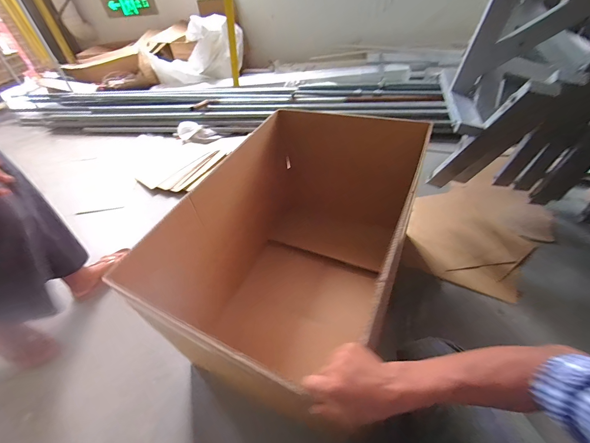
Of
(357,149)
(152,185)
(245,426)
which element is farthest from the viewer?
(152,185)

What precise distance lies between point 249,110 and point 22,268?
1.533 metres

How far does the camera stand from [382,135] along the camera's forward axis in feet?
2.979

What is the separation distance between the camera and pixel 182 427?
746 millimetres

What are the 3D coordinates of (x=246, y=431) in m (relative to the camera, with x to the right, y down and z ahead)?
(-0.122, 0.529, 0.714)

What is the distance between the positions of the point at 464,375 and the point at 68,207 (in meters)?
1.752

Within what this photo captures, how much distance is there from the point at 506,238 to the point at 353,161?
648mm

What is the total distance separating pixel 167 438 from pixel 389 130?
3.494ft

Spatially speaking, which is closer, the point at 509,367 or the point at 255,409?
the point at 509,367

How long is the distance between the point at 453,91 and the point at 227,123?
1402 mm

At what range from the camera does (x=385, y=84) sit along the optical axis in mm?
1768

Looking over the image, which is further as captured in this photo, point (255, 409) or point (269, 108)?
point (269, 108)

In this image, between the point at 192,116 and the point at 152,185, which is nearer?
the point at 152,185

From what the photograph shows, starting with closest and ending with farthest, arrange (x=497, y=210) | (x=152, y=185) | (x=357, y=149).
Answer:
(x=357, y=149) → (x=497, y=210) → (x=152, y=185)

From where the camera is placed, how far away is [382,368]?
35.8cm

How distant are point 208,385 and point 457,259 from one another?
3.091ft

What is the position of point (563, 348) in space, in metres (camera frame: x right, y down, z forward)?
(0.336, 0.158, 0.353)

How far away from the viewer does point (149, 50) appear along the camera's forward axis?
219.7cm

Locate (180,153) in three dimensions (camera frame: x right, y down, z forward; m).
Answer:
(-0.684, -0.407, 1.670)

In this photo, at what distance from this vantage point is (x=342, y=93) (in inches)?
74.32

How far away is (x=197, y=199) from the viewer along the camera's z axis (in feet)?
2.378

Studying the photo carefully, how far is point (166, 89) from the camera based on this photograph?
2.237 meters

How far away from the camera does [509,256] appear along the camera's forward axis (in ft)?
3.320
